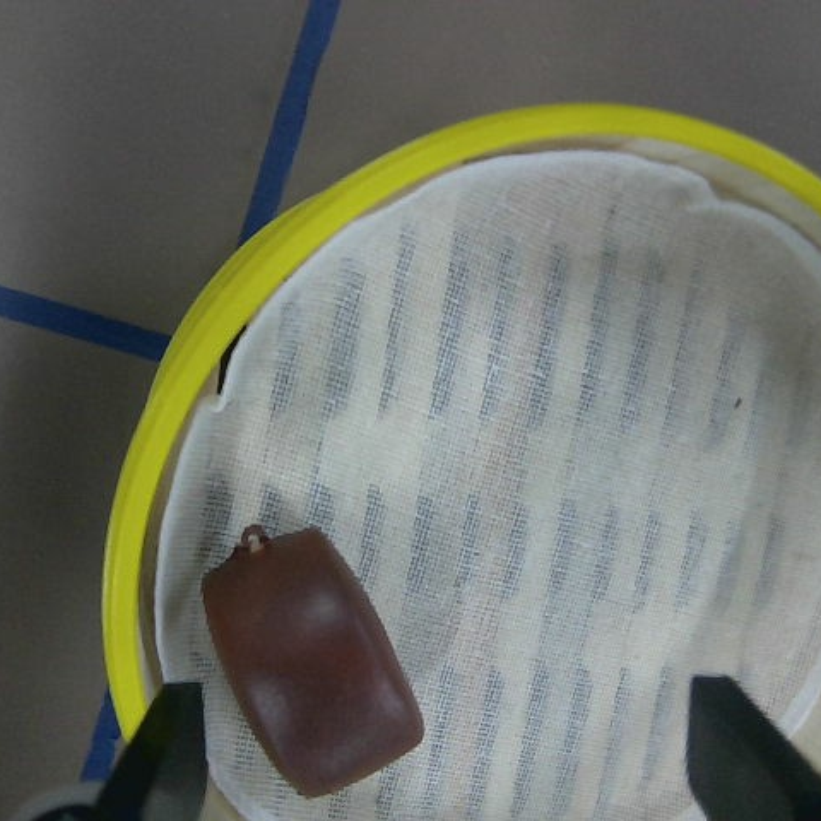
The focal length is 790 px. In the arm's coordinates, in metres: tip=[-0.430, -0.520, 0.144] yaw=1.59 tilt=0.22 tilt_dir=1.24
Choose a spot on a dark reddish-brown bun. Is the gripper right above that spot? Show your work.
Dark reddish-brown bun: pixel (310, 657)
Spot straight below the gripper: (380, 585)
Gap right in the picture ≈ -0.024 m
Gap up in the picture ≈ -0.002 m
Picture right, in the arm's axes = (cos(yaw), sin(yaw)) = (cos(1.59), sin(1.59)) = (-0.019, 1.000)
Picture up, in the arm's axes = (-sin(yaw), cos(yaw)) = (-1.000, -0.019)
Move = gap right × picture right + gap up × picture up = -0.024 × (-0.019, 1.000) + (-0.002) × (-1.000, -0.019) = (0.002, -0.024) m
Target = tip + move = (-0.430, -0.520) + (0.002, -0.024) = (-0.428, -0.544) m
Length of the move = √(0.002² + (-0.024)²) = 0.024 m
Lined up (within 0.02 m)? 0.024 ≥ 0.02, so no
